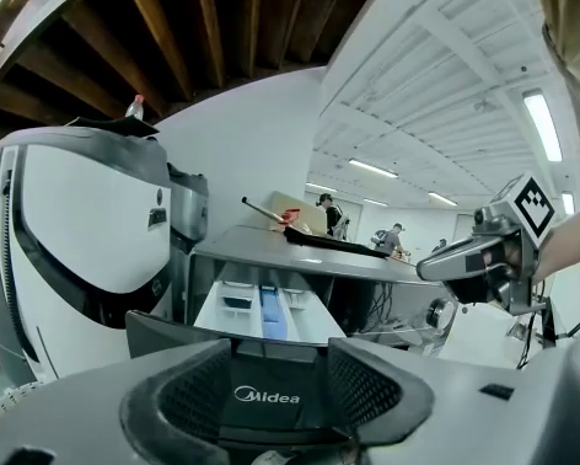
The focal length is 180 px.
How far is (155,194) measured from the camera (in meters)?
0.478

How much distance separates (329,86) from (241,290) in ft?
7.327

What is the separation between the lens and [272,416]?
0.088 meters

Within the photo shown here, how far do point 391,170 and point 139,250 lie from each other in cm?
471.6

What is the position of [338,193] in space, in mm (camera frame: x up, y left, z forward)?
(1154, -1432, 5391)

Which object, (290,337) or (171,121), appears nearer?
(290,337)

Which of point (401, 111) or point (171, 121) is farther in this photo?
point (401, 111)

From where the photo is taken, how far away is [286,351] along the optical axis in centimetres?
9.4

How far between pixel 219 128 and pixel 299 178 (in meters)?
0.840

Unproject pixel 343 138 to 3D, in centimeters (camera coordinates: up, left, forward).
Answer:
(169.6, -96.0, 313.0)

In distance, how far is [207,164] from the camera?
1455 millimetres

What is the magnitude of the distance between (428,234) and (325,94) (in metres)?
5.236

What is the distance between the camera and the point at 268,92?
1469 mm

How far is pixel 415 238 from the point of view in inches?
208.92

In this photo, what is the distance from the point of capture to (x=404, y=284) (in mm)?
285

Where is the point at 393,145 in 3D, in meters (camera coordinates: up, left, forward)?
(1.520, -1.791, 2.879)

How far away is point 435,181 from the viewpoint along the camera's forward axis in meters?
3.686

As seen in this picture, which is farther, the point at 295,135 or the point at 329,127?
the point at 329,127

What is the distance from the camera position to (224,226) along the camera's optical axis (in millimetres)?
1584

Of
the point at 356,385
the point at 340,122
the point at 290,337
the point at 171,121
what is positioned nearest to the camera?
the point at 356,385

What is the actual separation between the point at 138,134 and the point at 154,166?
13.0 centimetres

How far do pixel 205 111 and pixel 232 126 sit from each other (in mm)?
271

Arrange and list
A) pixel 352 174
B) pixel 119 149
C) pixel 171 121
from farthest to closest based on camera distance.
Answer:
pixel 352 174 > pixel 171 121 > pixel 119 149
